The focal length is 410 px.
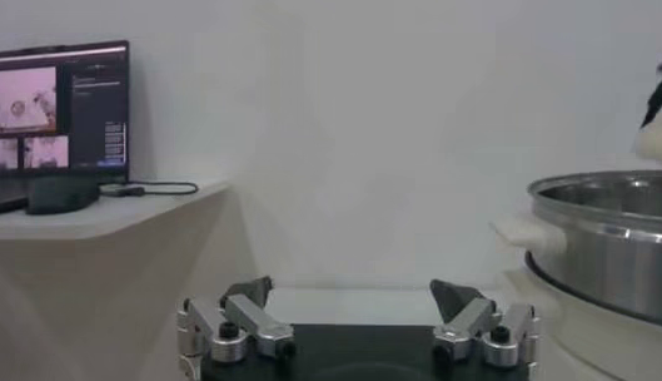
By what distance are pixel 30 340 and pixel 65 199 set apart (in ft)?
1.93

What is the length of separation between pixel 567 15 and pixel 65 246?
3.306 feet

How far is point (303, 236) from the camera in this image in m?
0.75

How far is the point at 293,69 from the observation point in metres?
0.72

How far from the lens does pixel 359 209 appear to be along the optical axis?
72.7cm

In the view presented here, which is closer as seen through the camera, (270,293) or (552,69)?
(552,69)

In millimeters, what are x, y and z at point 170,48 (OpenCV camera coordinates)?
(-294, -261, 755)

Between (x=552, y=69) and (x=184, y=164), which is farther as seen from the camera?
(x=184, y=164)

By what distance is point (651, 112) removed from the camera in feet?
1.40

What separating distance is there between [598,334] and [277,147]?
1.822 feet

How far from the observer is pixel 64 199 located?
496 mm

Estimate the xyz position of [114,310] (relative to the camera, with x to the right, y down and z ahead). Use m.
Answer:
(-0.438, 0.241, 0.837)

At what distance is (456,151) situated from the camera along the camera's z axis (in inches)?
27.01

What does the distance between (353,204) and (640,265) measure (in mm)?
479

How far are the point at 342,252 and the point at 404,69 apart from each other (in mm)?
335

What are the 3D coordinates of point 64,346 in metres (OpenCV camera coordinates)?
(-0.560, 0.327, 0.870)

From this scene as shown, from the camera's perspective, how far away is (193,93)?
756mm

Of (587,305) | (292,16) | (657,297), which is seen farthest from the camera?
(292,16)

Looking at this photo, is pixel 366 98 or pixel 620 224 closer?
pixel 620 224

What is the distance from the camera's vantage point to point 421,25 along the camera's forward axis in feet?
2.21

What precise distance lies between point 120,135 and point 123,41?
0.554 feet

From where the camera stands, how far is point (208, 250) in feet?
2.58

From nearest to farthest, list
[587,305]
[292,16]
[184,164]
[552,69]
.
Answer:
1. [587,305]
2. [552,69]
3. [292,16]
4. [184,164]
